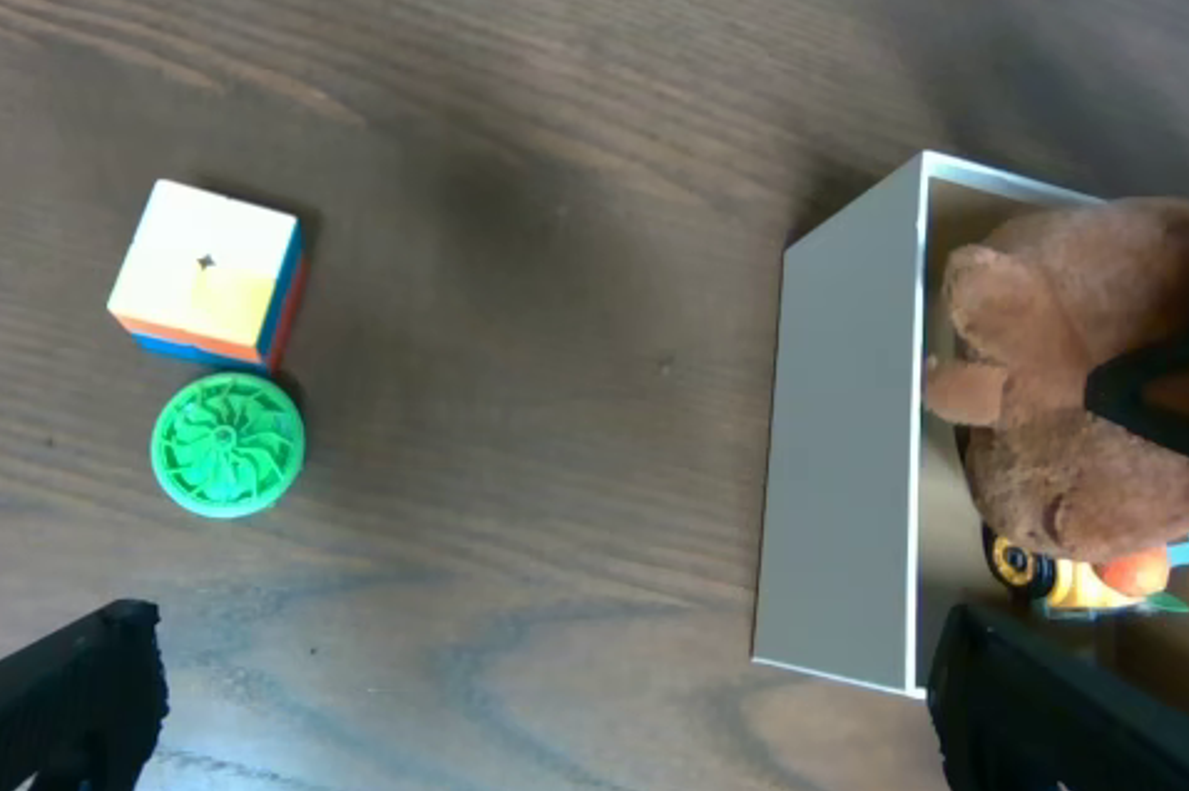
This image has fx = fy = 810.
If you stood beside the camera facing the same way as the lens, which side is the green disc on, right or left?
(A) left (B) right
A
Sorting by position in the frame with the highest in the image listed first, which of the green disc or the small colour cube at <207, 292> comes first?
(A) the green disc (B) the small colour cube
B
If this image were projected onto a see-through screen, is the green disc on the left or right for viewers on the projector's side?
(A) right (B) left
B
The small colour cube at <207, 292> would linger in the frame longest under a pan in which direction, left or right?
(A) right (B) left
B
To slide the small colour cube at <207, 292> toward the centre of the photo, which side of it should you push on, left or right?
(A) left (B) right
A
